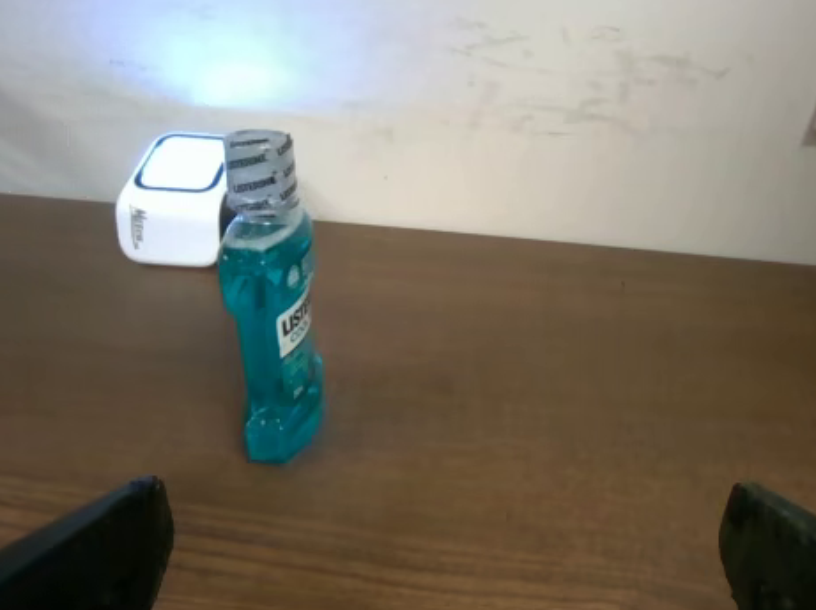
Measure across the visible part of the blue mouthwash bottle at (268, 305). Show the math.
Real size ≈ 17.6 cm
Edges: (257, 132), (279, 462)
Size in pixels = √((279 − 257)² + (462 − 132)²) = 331 px
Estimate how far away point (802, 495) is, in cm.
33.4
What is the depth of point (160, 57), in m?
0.563
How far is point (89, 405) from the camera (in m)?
0.355
